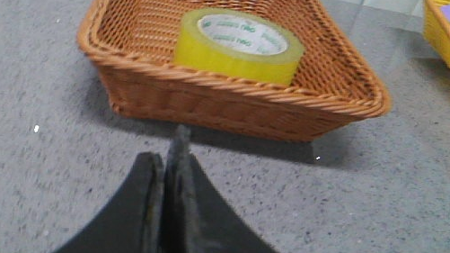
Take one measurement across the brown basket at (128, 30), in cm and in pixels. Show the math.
Real size ≈ 24.1 cm
Edges: (81, 22), (368, 66)
Size in pixels = √((368 − 81)² + (66 − 22)²) = 290 px
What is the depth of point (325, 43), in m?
0.44
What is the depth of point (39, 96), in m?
0.36
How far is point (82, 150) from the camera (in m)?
0.31
